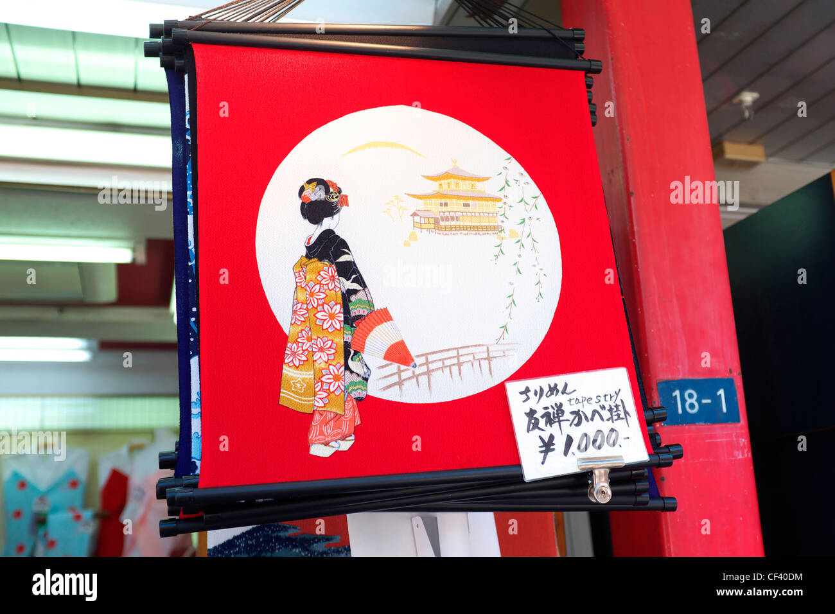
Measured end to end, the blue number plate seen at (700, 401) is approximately 0.12 m.
